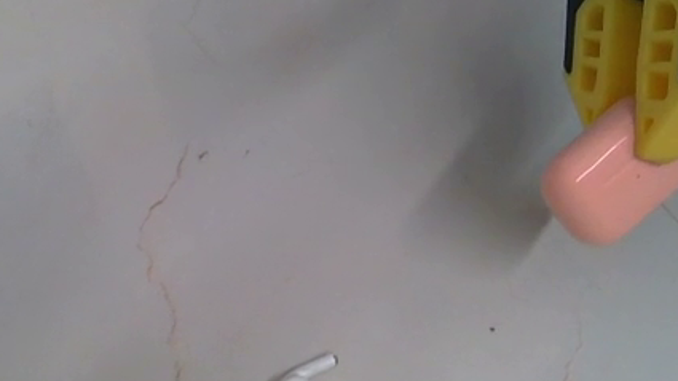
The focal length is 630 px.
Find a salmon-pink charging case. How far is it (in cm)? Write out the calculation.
Position in the image: (602, 190)
Opposite edges: (581, 136), (651, 213)
Span in pixels = √((651 - 581)² + (213 - 136)²) = 104 px
True span ≈ 4.2 cm
Depth = focal length × true span / span in pixels = 630 × 4.2 / 104 = 25.4 cm
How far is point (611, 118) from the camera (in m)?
0.239
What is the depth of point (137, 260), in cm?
31.3
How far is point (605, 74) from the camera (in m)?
0.247
